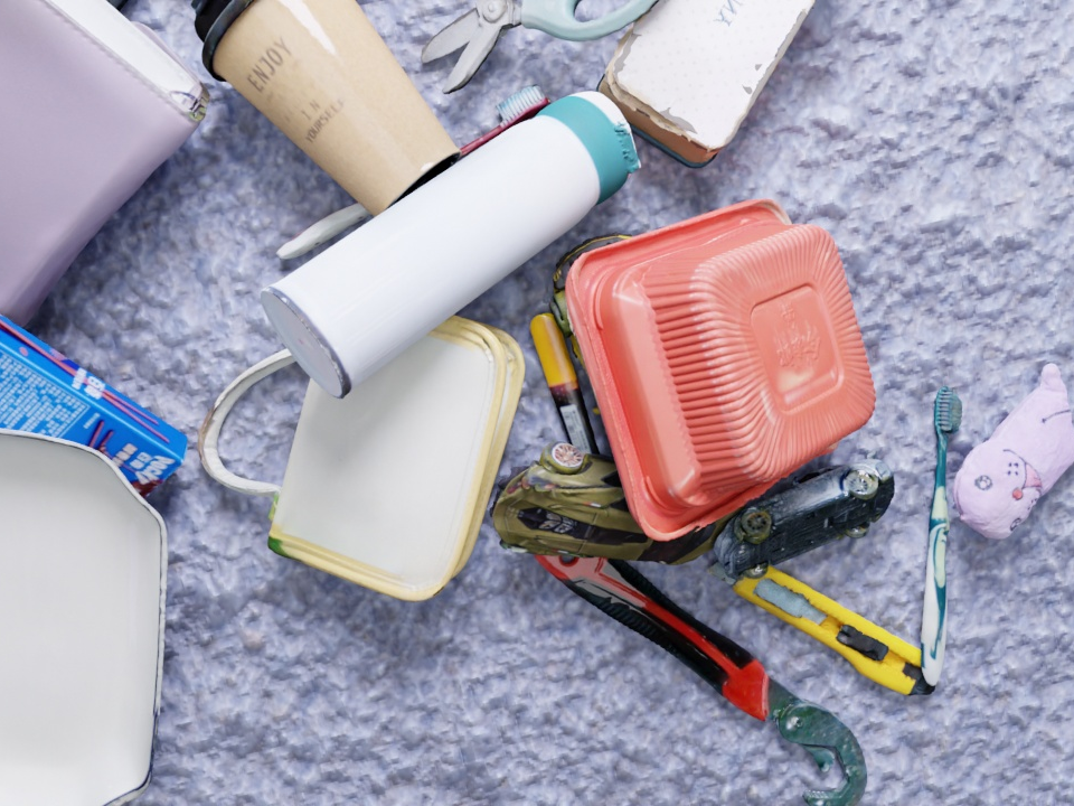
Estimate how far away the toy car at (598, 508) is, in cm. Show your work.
Edge pixels: (509, 479), (698, 557)
True size across the line of sight ≈ 12.1 cm
Size in pixels = √((698 - 509)² + (557 - 479)²) = 204 px
Focal length ≈ 1030 px
Distance = focal length × true size / size in pixels = 1030 × 12.1 / 204 = 61.1 cm
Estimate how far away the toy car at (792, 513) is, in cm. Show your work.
Edge pixels: (712, 551), (894, 484)
True size across the line of sight ≈ 11.9 cm
Size in pixels = √((894 - 712)² + (551 - 484)²) = 194 px
Distance = focal length × true size / size in pixels = 1030 × 11.9 / 194 = 63.2 cm
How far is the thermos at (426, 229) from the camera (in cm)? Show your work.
Edge pixels: (290, 353), (629, 126)
True size across the line of sight ≈ 22.2 cm
Size in pixels = √((629 - 290)² + (353 - 126)²) = 408 px
Distance = focal length × true size / size in pixels = 1030 × 22.2 / 408 = 56.0 cm
